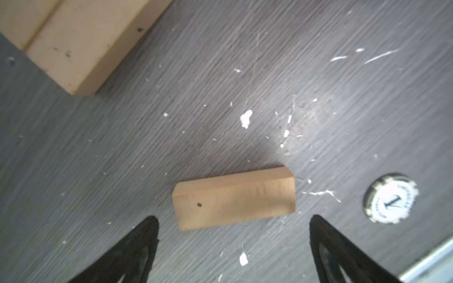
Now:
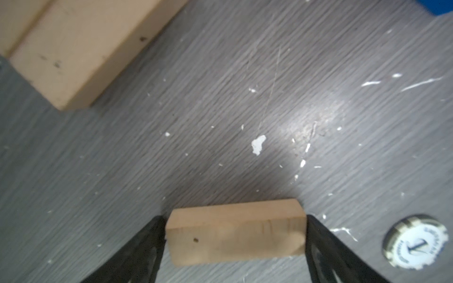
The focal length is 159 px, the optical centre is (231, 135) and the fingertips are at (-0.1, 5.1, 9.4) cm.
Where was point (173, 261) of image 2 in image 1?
[180, 226]
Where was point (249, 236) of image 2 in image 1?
[246, 198]
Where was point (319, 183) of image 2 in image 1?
[302, 150]
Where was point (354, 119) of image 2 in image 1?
[327, 90]
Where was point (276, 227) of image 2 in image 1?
[268, 189]
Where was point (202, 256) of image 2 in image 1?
[205, 220]
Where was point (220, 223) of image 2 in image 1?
[220, 188]
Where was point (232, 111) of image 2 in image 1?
[221, 90]
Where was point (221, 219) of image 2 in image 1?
[218, 185]
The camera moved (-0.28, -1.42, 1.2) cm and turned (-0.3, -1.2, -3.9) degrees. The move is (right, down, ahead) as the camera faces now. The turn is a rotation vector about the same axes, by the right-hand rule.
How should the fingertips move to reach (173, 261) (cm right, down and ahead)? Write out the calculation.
Same point in image 1: (180, 226)
Lens distortion: small
With the camera's turn undone = (180, 226) rotated by (0.3, 1.2, 3.9) degrees = (178, 221)
Shift in y = 221 - 261 = -40 px
Pixels from centre = 221 - 135 = 86 px
Depth = (focal length * move down - pixels from centre * move ahead) / shift = (159 * (-1.42) - 86 * 1.2) / (-40) = (-225.78 - 103.2) / (-40) = -328.98 / (-40) = 8.2 cm
Right of the camera ≈ -3.0 cm
Down from the camera ≈ 6.1 cm
Offset = (right, down, depth) - fingertips = (-3.0, 6.1, 8.2) - (-0.1, 5.1, 9.4) = (-2.9, 1.0, -1.2) cm
If I closed now, would that point be between the fingertips? maybe
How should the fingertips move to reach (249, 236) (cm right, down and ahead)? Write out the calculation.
Same point in image 1: (246, 198)
Lens distortion: small
With the camera's turn undone = (246, 198) rotated by (0.3, 1.2, 3.9) degrees = (245, 198)
Shift in y = 198 - 236 = -38 px
Pixels from centre = 198 - 135 = 63 px
Depth = (focal length * move down - pixels from centre * move ahead) / shift = (159 * (-1.42) - 63 * 1.2) / (-38) = (-225.78 - 75.6) / (-38) = -301.38 / (-38) = 7.9 cm
Right of the camera ≈ 0.9 cm
Down from the camera ≈ 4.7 cm
Offset = (right, down, depth) - fingertips = (0.9, 4.7, 7.9) - (-0.1, 5.1, 9.4) = (1.0, -0.4, -1.5) cm
If I closed now, would that point be between the fingertips? yes
